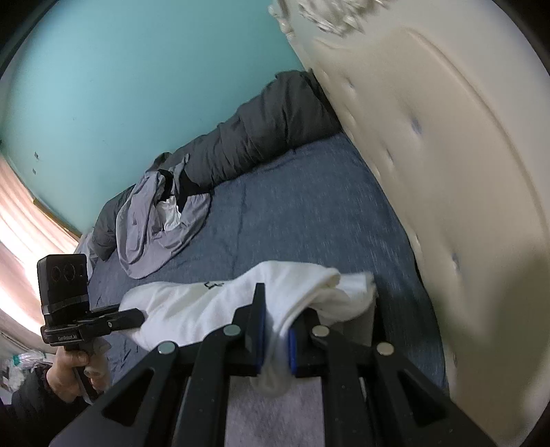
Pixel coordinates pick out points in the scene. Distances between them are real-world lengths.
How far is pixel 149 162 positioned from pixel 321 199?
107.7 centimetres

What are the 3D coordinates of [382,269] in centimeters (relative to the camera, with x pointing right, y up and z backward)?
(16.7, -5.1, -29.6)

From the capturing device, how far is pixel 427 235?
0.658 ft

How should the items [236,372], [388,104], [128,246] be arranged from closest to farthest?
1. [236,372]
2. [388,104]
3. [128,246]

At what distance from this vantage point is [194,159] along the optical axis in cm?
78.9

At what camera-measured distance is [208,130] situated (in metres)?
0.93

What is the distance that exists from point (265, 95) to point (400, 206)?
539mm

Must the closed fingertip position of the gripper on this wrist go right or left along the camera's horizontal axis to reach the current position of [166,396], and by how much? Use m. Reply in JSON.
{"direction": "left", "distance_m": 0.031}

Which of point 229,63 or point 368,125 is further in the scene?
point 229,63

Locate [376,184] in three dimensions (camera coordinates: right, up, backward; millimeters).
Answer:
(215, 110, -399)

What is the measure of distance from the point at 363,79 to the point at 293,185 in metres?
0.38

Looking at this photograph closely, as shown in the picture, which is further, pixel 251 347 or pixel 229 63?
pixel 229 63

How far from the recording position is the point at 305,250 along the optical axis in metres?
0.42

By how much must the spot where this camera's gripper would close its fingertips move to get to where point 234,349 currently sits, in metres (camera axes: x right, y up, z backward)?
(-0.015, -0.003, 0.063)

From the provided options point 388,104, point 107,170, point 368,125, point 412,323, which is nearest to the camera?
point 388,104

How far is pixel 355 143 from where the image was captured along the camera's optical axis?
46.9cm

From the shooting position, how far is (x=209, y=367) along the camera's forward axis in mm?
51

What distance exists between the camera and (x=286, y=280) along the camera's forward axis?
9.9 centimetres

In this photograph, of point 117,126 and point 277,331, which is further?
point 117,126

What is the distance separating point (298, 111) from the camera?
0.52m

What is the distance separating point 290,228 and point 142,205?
642 mm

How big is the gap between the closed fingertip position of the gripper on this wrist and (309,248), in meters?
0.30

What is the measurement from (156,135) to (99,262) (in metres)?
1.02

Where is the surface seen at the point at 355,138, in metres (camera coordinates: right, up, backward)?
(0.193, 0.232, -0.438)

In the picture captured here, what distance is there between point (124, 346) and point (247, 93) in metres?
1.16

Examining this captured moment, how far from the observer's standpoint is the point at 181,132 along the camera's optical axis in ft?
3.02

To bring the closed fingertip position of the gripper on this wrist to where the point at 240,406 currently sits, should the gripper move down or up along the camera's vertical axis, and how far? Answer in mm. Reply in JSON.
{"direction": "down", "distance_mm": 257}
